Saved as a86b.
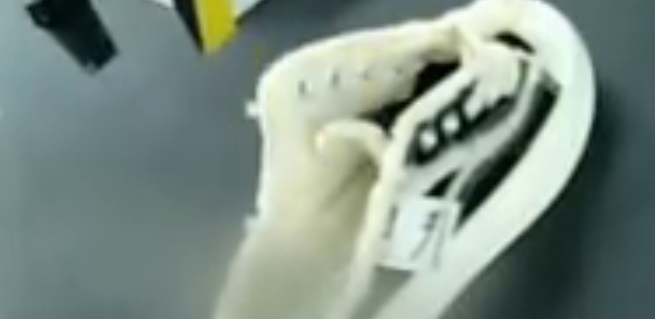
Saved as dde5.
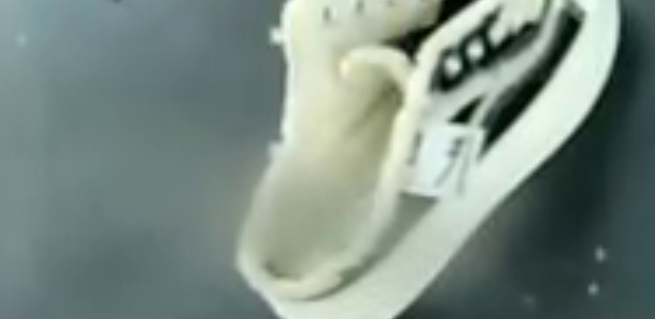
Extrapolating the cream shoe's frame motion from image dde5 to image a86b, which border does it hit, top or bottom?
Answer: bottom
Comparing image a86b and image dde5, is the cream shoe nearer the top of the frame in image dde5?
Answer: yes
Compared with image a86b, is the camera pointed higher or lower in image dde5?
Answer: lower
